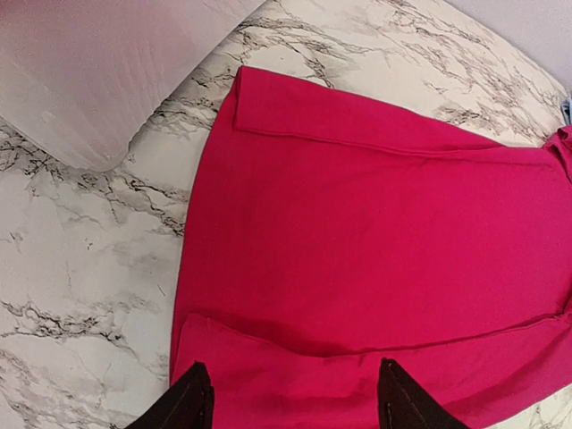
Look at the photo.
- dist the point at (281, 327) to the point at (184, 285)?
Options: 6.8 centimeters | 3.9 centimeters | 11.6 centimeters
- 6.8 centimeters
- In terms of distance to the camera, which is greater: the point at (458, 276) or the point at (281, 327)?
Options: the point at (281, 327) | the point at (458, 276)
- the point at (458, 276)
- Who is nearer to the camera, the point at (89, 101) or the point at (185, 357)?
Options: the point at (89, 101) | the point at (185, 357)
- the point at (89, 101)
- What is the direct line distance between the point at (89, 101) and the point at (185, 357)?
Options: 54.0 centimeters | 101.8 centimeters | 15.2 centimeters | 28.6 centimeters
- 15.2 centimeters
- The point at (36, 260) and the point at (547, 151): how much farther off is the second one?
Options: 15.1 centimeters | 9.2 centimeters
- 15.1 centimeters
